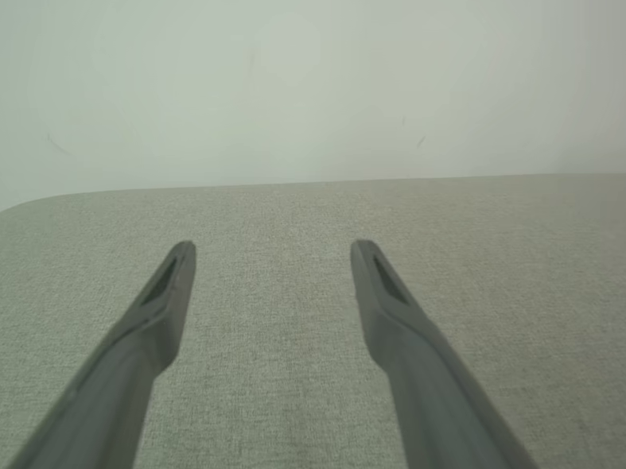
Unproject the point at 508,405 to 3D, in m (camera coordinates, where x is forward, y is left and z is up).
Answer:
(0.218, -0.106, -0.093)

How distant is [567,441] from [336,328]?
0.132 metres

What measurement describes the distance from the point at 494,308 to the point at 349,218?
0.155 meters

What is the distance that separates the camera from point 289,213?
39.1 centimetres

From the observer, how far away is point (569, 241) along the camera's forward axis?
36.5 centimetres

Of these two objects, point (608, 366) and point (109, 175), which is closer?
point (608, 366)

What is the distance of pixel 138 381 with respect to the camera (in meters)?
0.071

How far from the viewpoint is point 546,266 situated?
1.069ft

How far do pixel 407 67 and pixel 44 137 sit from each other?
1.897 ft

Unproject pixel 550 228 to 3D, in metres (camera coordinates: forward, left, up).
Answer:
(0.383, -0.220, 0.005)

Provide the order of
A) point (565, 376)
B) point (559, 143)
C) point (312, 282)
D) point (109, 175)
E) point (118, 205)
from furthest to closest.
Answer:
point (559, 143) > point (109, 175) > point (118, 205) > point (312, 282) > point (565, 376)

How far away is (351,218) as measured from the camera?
38.7cm

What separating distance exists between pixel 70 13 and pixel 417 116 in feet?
1.761

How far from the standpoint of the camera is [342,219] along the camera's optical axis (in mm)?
383

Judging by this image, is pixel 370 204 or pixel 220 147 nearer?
pixel 370 204

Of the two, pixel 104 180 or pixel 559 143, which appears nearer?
pixel 104 180

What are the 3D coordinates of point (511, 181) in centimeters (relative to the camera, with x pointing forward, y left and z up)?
(49.6, -24.0, 6.4)

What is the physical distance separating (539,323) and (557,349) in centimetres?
2.1

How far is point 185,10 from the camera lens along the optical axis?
0.526 metres

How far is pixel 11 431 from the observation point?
18.7 centimetres

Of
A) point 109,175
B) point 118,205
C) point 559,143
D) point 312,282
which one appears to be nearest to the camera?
point 312,282

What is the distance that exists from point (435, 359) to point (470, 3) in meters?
0.649

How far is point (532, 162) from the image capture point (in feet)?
2.350
